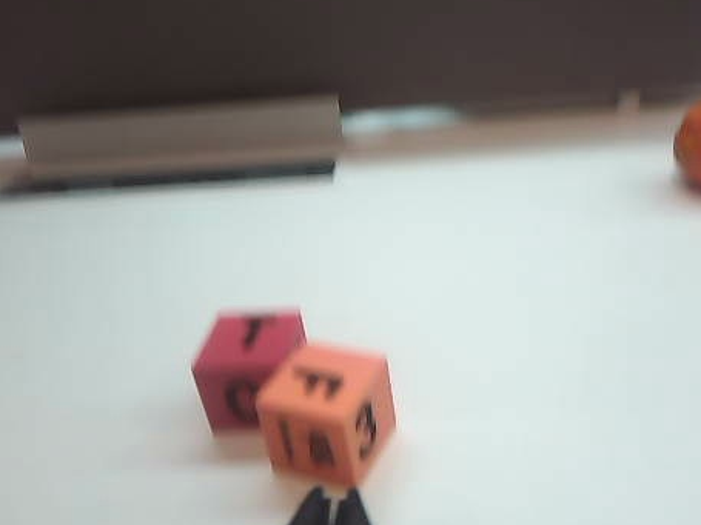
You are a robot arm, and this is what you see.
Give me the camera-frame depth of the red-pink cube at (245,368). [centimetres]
Around 38.2 centimetres
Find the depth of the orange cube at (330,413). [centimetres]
Around 33.8 centimetres
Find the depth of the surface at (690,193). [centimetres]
Around 57.5 centimetres
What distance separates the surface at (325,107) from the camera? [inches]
Around 29.9 inches
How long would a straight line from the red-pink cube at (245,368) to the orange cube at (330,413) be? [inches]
Around 2.6 inches
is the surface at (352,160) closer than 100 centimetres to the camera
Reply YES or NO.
YES
